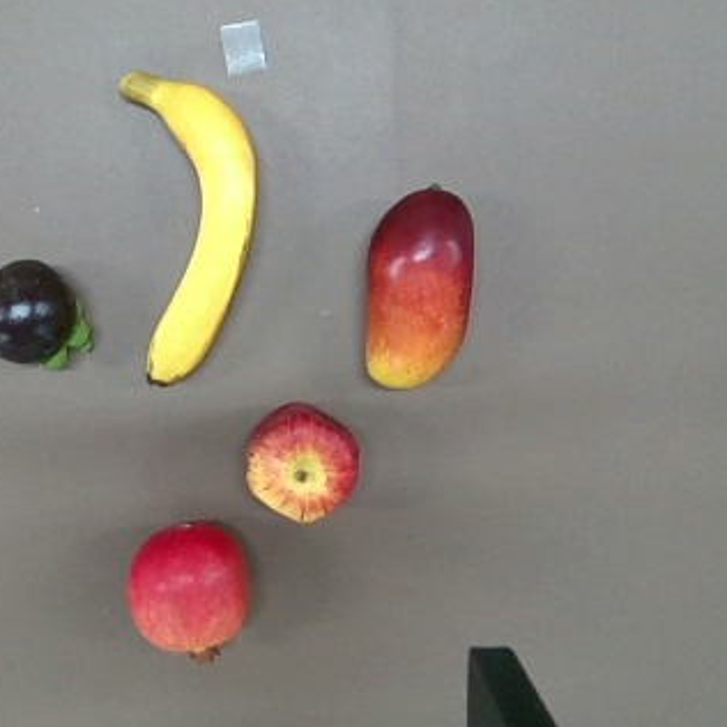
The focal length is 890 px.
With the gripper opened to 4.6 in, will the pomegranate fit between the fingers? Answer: yes
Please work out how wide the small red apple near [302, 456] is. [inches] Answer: 3 in
